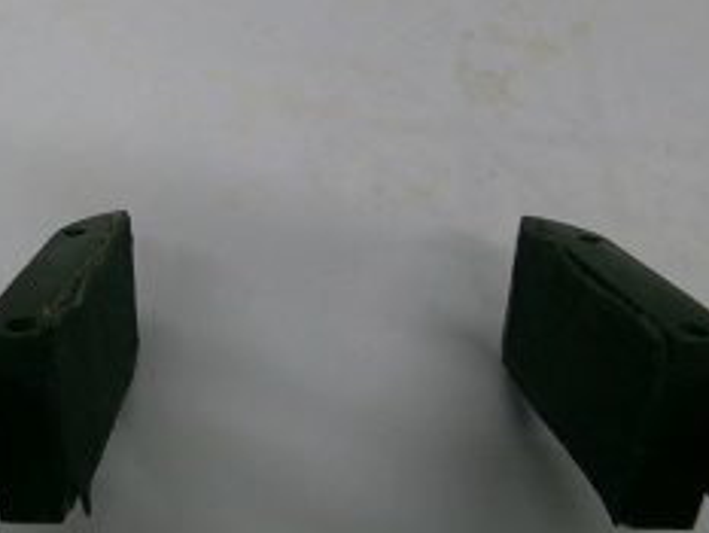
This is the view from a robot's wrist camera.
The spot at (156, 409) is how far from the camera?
~10.4 centimetres
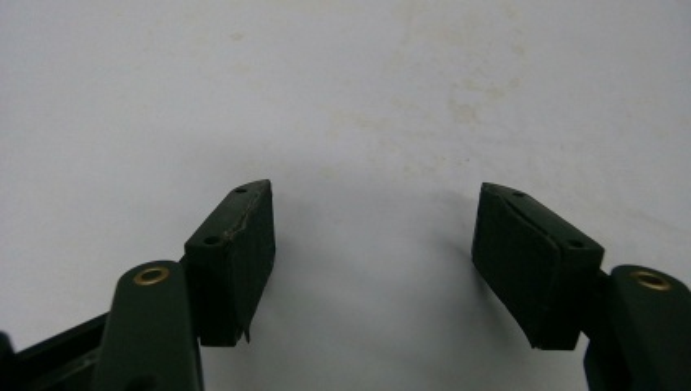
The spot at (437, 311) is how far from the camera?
~10.5 centimetres
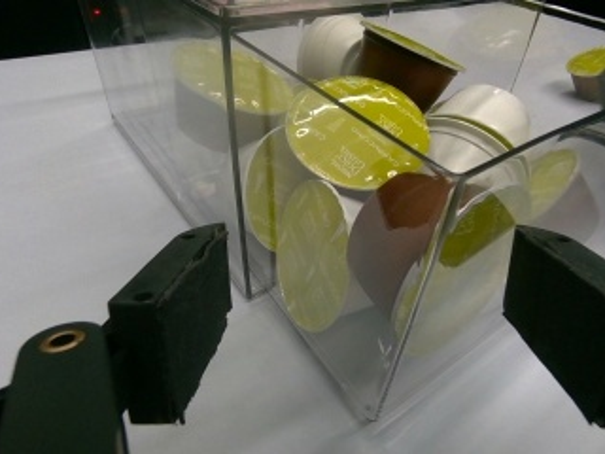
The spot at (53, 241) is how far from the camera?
~20.0 centimetres
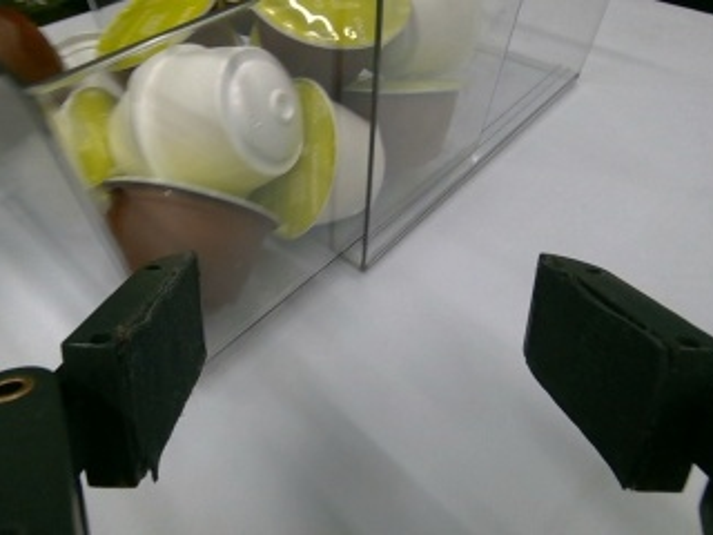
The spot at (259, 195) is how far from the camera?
~13.8 centimetres
